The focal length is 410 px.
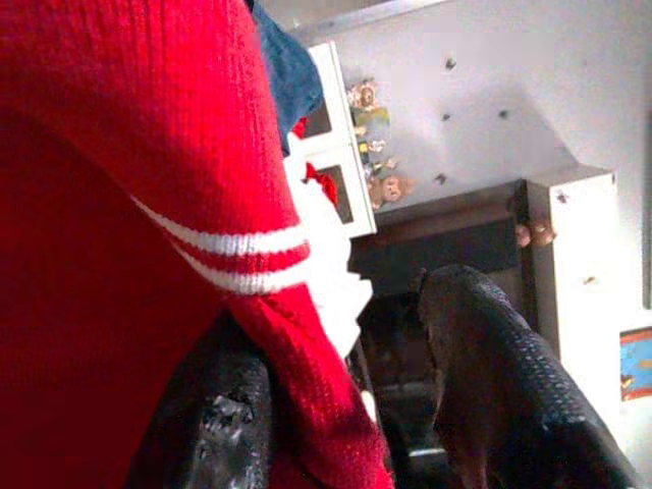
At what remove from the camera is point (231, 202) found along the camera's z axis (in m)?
0.06

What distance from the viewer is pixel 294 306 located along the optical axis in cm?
6.7

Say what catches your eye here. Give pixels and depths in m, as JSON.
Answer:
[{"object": "striped cuff", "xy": [234, 246], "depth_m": 0.061}]

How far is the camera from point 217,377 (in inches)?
2.41

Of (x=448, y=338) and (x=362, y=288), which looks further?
(x=362, y=288)

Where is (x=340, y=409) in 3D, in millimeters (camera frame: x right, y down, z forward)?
(3, 29, 71)

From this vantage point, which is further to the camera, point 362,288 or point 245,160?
point 362,288

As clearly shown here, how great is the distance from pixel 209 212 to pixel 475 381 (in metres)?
0.05

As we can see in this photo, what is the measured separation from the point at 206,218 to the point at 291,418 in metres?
0.04

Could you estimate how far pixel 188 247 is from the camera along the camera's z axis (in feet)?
0.21

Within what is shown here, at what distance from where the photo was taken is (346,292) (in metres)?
0.73

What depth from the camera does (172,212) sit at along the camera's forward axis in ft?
0.20

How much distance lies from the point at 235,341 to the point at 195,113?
0.04m

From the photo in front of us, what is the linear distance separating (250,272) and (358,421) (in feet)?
0.11

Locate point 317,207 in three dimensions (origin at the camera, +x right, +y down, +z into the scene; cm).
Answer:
(-1.3, -5.6, 70.2)

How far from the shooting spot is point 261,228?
0.204ft

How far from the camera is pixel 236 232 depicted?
2.40 inches
